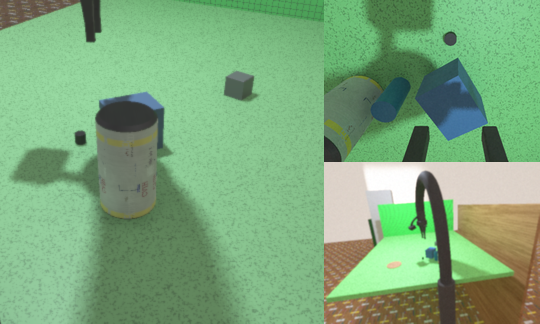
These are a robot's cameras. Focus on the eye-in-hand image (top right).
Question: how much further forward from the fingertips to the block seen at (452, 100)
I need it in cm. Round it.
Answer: 9

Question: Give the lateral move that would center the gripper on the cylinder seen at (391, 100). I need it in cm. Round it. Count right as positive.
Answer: -8

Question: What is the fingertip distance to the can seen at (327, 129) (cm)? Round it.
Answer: 13

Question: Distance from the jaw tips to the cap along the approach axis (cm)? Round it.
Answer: 14

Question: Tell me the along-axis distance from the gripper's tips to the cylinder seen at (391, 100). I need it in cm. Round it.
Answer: 9

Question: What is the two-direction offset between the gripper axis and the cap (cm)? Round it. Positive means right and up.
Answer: -1, 3

